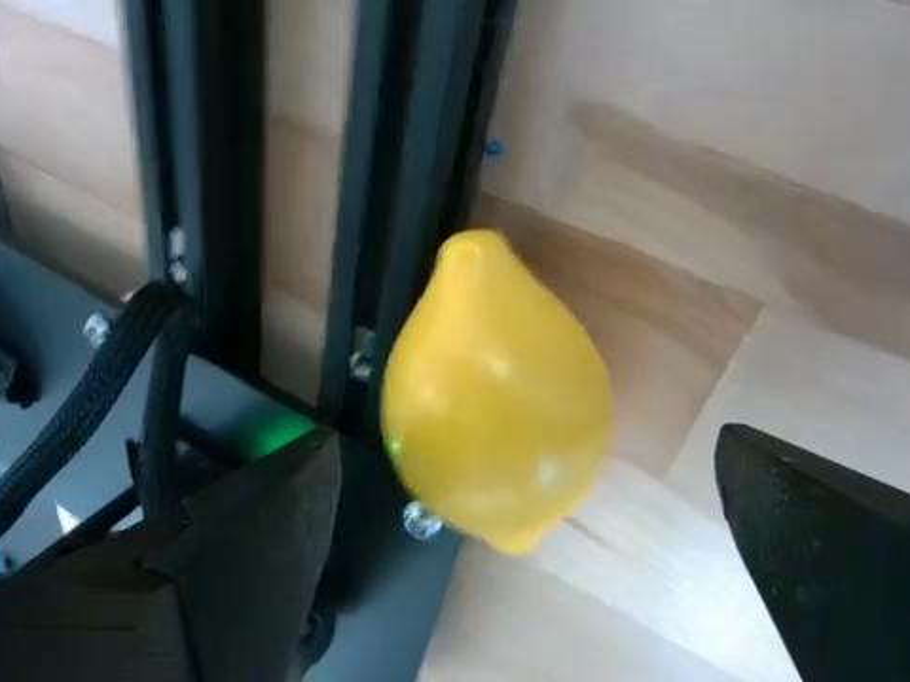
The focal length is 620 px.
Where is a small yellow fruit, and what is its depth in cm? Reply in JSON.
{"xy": [499, 387], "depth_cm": 10.8}
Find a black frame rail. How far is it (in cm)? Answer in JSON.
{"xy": [395, 173], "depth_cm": 11.7}
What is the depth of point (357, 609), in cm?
17.7
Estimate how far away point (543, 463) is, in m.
0.113
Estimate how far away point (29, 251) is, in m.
0.179
